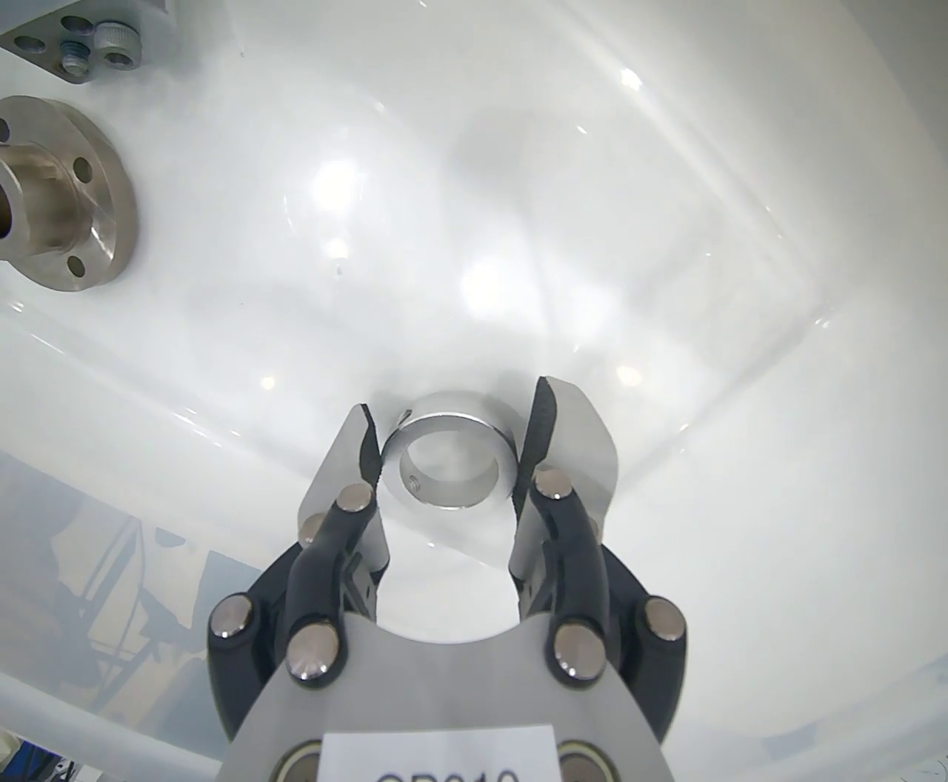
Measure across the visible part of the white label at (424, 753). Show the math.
True span ~ 3.3 cm
Opposite edges: (321, 753), (557, 753)
Span in pixels = 557 - 321 = 236 px
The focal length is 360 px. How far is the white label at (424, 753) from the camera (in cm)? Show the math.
Distance from the camera = focal length * true span / span in pixels = 360 * 3.3 / 236 = 5.0 cm
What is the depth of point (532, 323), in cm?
11.8
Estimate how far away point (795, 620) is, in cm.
18.8
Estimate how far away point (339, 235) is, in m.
0.108
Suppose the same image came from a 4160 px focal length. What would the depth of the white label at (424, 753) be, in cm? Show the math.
Distance from the camera = focal length * true span / span in pixels = 4160 * 3.3 / 236 = 58.2 cm
